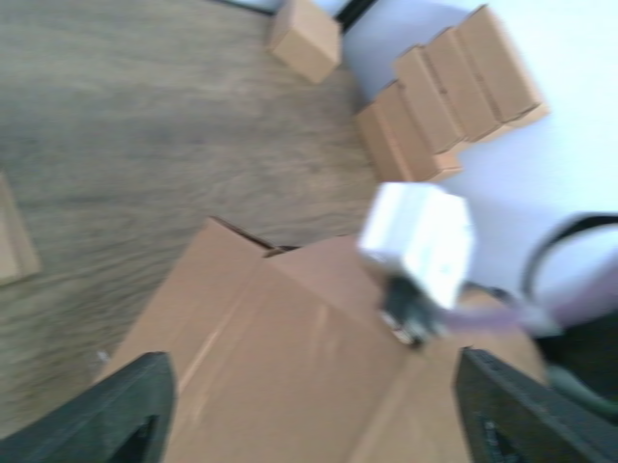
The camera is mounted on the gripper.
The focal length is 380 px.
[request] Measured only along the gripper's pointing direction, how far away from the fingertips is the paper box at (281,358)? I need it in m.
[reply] 0.064
